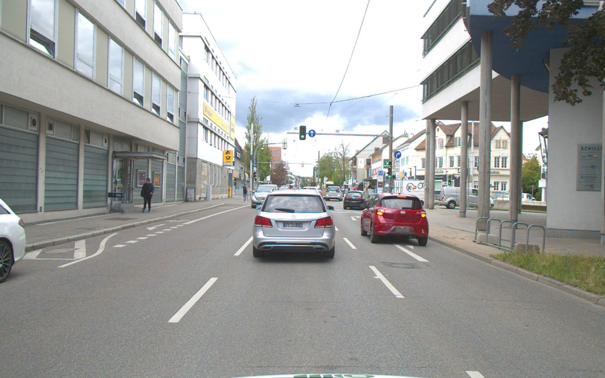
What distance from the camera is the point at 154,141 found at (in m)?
29.5

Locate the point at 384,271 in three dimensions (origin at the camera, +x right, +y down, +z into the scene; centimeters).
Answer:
(149, 157, 979)

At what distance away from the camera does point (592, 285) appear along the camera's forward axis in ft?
27.3

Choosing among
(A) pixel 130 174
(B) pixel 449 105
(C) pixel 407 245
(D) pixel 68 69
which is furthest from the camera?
(B) pixel 449 105

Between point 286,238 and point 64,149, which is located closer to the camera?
point 286,238

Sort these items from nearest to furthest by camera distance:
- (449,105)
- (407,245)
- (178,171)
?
1. (407,245)
2. (449,105)
3. (178,171)

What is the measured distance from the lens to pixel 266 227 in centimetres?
1031

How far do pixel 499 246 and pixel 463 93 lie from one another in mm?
17508

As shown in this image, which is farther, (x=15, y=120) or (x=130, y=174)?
(x=130, y=174)

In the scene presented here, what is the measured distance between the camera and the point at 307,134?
129 ft

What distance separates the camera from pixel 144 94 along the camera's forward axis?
91.5 feet

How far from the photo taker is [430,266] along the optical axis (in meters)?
10.7

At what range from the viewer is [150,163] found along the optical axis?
31990mm

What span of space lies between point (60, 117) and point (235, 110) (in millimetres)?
47841

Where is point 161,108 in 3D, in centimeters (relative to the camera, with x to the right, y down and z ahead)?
(-902, -456, 3148)

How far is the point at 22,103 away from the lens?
1586 centimetres

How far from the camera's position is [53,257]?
11179mm

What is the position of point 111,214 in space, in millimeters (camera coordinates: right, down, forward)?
(-9132, 1284, 23700)

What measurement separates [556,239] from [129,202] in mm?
21077

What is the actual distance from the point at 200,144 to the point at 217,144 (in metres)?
9.52

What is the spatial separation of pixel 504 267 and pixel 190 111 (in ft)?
115

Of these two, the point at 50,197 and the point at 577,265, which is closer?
the point at 577,265

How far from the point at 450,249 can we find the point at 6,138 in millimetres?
14135
